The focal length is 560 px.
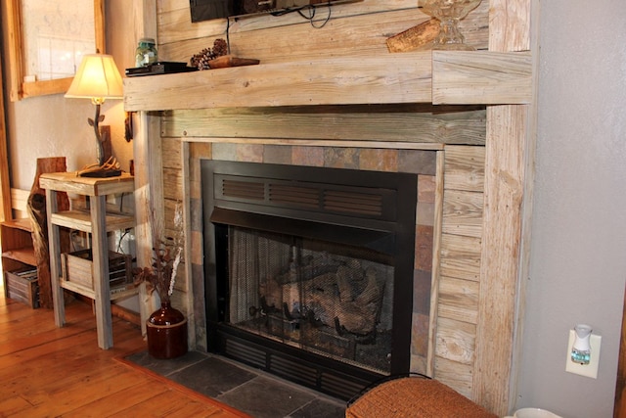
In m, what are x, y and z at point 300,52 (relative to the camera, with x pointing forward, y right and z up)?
(2.13, -0.05, 0.59)

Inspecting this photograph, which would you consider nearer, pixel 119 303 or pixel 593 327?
pixel 593 327

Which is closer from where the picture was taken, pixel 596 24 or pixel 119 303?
pixel 596 24

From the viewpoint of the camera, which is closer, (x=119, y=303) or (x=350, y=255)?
(x=350, y=255)

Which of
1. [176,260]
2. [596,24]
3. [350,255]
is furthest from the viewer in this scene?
[176,260]

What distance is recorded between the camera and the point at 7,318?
3322 millimetres

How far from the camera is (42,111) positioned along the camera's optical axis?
12.3ft

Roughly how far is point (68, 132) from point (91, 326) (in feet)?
4.06

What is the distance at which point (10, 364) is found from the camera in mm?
2699

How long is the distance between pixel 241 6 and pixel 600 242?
1.52 metres

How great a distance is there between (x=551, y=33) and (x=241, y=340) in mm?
1839

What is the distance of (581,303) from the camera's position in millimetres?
1672

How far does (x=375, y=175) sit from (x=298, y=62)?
0.51 m

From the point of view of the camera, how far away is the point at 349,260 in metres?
2.28

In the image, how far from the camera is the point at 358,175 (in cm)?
207

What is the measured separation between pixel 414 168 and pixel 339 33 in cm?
56

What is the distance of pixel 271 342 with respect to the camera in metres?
2.54

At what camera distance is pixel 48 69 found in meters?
3.69

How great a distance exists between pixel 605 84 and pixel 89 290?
2.53 m

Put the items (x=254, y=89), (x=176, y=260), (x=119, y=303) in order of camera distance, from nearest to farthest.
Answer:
(x=254, y=89) < (x=176, y=260) < (x=119, y=303)

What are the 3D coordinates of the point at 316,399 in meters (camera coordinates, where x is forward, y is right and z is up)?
(2.32, 0.01, -0.79)

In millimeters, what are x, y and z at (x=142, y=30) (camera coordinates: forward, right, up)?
(2650, -808, 842)

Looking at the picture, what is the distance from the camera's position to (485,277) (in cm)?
175
